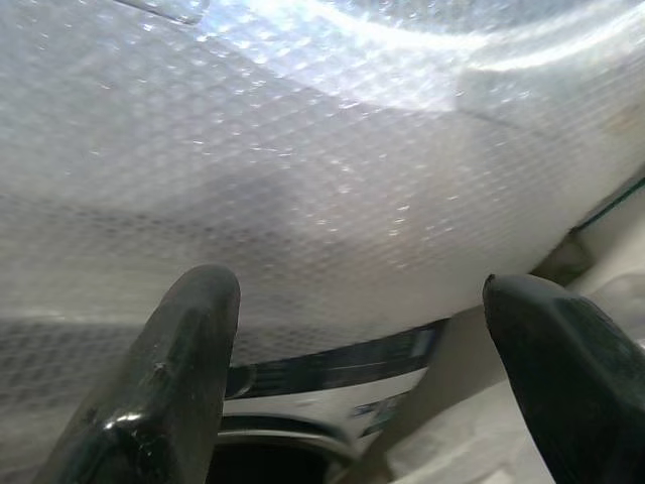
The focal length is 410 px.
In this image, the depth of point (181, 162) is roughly 20 cm.
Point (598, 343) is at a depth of 7 cm.
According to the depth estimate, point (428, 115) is 22 cm from the camera.
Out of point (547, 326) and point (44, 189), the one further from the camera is point (44, 189).
